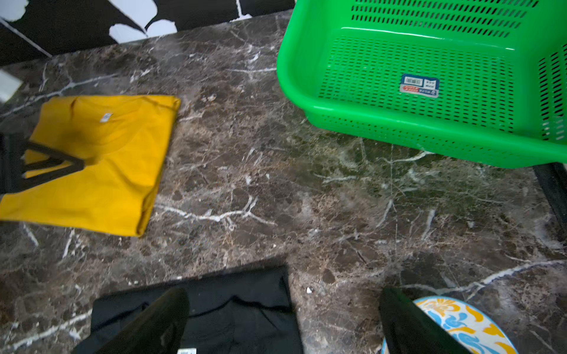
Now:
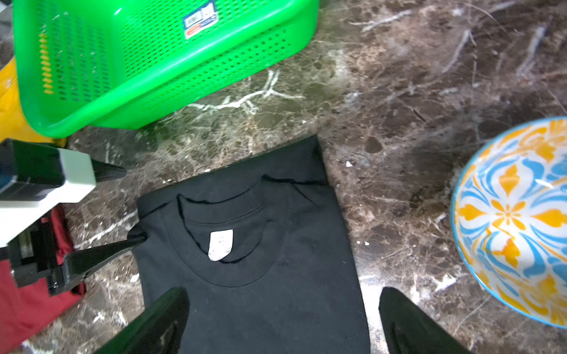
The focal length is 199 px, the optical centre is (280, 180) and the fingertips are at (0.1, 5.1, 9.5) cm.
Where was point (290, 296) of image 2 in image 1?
out of view
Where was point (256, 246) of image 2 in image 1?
out of view
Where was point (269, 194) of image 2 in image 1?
[238, 317]
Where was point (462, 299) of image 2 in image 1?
out of view
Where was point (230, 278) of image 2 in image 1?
out of view
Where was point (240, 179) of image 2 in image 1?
[212, 295]
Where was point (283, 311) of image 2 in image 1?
out of view
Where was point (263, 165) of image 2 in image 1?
[236, 284]
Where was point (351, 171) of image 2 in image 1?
[310, 297]
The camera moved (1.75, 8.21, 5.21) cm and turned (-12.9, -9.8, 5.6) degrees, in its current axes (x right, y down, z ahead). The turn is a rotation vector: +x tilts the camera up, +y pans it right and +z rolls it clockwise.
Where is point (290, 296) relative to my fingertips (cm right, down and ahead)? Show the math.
In image 1: out of view, so can't triangulate
Depth by eye ≈ 21.4 cm
Right of the camera ≈ 1.1 cm
Down from the camera ≈ 11.7 cm
From the fingertips = (right, down, depth) − fingertips = (1.1, 11.7, 21.4) − (0.1, 5.1, 9.5) = (1.0, 6.6, 11.9) cm
Is that point where the fingertips would close? no
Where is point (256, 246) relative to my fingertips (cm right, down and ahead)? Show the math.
In image 1: out of view, so can't triangulate
Depth by eye ≈ 22.3 cm
Right of the camera ≈ -2.7 cm
Down from the camera ≈ 6.9 cm
From the fingertips = (right, down, depth) − fingertips = (-2.7, 6.9, 22.3) − (0.1, 5.1, 9.5) = (-2.8, 1.8, 12.8) cm
Is that point where the fingertips would close? no
